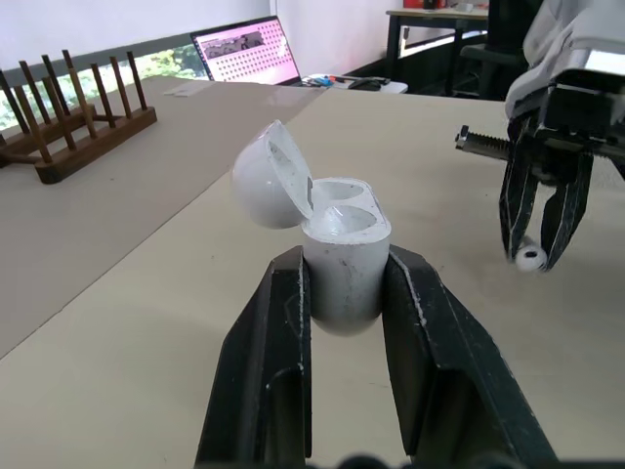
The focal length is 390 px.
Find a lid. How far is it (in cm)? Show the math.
Pixel: (271, 181)
Opposite edges: (250, 143), (297, 225)
Apparent size = sqrt((297 - 250)^2 + (225 - 143)^2) = 95 px
True size: about 2.1 cm
Distance = focal length * true size / apparent size = 390 * 2.1 / 95 = 8.6 cm
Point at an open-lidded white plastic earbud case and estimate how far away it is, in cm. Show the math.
Pixel: (337, 212)
Opposite edges: (264, 130), (379, 311)
Apparent size = sqrt((379 - 264)^2 + (311 - 130)^2) = 214 px
True size: about 4.9 cm
Distance = focal length * true size / apparent size = 390 * 4.9 / 214 = 8.9 cm
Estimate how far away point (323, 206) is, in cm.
9.3
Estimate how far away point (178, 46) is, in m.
1.000
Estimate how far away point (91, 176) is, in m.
0.401
